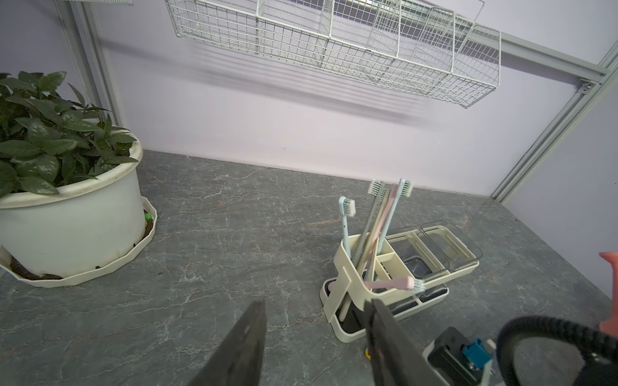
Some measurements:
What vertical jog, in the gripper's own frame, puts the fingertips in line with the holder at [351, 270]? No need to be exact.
11 cm down.

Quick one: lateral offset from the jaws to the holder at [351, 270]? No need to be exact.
5 cm right.

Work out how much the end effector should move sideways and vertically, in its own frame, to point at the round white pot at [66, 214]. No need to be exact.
26 cm left / 4 cm down.

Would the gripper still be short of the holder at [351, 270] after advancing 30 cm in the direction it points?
No.

